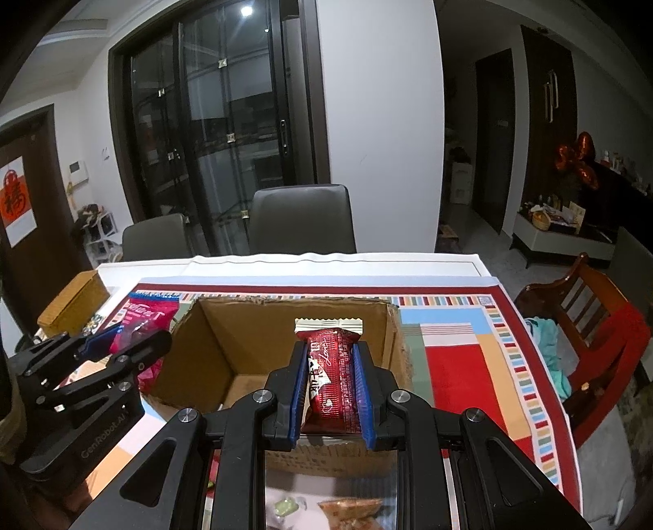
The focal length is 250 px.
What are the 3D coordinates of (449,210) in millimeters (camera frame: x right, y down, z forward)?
(1509, -889, 2866)

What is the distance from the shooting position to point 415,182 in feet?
3.91

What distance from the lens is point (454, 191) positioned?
298.1 cm

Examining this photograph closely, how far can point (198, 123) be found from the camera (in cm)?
118.8

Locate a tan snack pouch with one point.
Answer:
[350, 509]

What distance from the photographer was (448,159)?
2.84m

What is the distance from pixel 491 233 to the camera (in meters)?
2.32

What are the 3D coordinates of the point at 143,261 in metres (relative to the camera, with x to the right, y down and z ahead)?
(-0.683, -0.071, 0.734)

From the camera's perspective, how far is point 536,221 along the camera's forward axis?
4.978 feet

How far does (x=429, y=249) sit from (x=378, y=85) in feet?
3.17

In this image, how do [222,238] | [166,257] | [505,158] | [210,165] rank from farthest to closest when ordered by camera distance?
[505,158], [222,238], [210,165], [166,257]

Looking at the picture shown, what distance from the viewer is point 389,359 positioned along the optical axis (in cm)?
25.1

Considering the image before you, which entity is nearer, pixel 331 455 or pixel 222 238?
pixel 331 455

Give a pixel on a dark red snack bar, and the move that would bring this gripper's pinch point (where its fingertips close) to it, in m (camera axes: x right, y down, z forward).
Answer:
(332, 379), offset (0.000, 0.005, -0.028)

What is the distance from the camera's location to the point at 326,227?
2.825ft

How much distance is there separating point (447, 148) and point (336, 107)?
102.80 inches

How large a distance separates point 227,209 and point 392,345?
159.8 cm

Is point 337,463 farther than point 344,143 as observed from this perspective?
No

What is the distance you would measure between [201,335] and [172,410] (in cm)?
13.2
